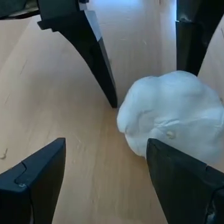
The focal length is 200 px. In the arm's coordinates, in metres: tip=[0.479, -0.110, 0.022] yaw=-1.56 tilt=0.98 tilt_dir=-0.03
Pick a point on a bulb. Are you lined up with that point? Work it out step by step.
Bulb: at (174, 115)
Where the gripper would land if lowered vertically: (96, 167)
Offset right in the picture ≈ 0.035 m
Offset up in the picture ≈ 0.011 m
Picture right, in the arm's axes = (cos(yaw), sin(yaw)) = (cos(-1.56), sin(-1.56)) = (0.011, -1.000)
Picture up, in the arm's axes = (-sin(yaw), cos(yaw)) = (1.000, 0.011)
Move = offset right * picture right + offset up * picture up = 0.035 * (0.011, -1.000) + 0.011 * (1.000, 0.011) = (0.011, -0.035) m
Goal = tip + move = (0.479, -0.110) + (0.011, -0.035) = (0.490, -0.145) m
Length of the move = sqrt(0.011^2 + (-0.035)^2) = 0.037 m
Lined up (within 0.02 m)? 0.037 >= 0.02, so no
